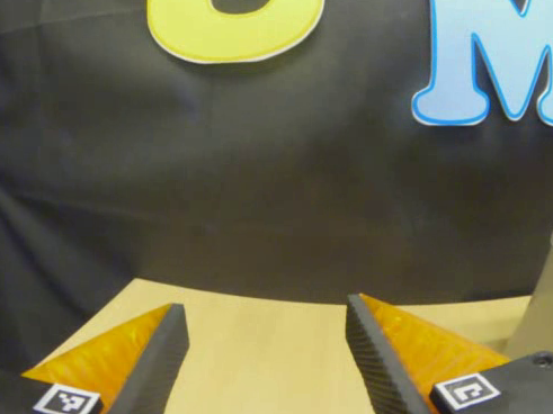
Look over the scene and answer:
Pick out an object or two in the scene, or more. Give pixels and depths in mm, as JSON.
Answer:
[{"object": "light wooden desktop", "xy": [267, 397], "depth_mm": 437}]

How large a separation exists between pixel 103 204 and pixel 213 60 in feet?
1.232

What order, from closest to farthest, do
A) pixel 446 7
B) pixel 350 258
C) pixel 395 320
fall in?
pixel 395 320
pixel 446 7
pixel 350 258

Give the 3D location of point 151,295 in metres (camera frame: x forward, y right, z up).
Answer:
(0.669, -0.242, -0.207)

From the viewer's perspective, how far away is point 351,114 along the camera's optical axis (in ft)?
1.655

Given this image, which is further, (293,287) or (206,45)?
(293,287)

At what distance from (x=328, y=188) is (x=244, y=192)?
135 mm

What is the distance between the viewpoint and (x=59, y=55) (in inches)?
21.25

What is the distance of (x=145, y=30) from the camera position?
511 mm

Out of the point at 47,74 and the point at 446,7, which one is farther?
the point at 47,74

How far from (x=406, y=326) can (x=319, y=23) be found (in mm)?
494

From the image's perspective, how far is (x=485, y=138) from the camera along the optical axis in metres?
0.452

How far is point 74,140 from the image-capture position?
598 mm

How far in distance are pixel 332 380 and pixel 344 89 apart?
0.486 meters

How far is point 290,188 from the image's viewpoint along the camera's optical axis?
0.571 meters

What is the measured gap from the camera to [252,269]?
25.74 inches

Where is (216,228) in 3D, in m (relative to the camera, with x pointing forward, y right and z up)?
(0.627, -0.104, -0.045)

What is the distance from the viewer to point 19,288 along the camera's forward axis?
29.78 inches
